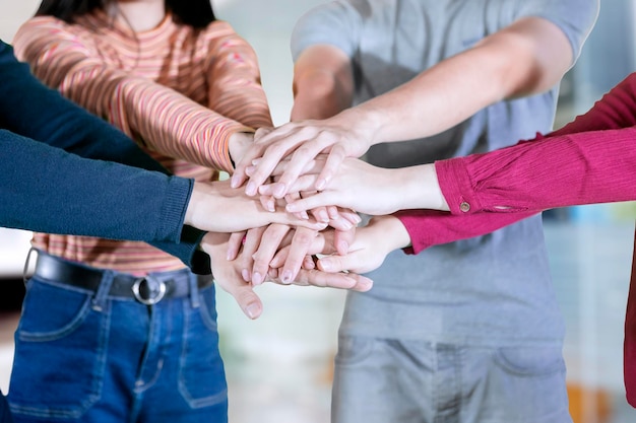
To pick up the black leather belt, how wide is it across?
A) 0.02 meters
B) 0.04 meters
B
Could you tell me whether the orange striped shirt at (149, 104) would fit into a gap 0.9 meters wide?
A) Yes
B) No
A
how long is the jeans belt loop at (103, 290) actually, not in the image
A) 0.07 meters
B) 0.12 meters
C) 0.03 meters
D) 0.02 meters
A
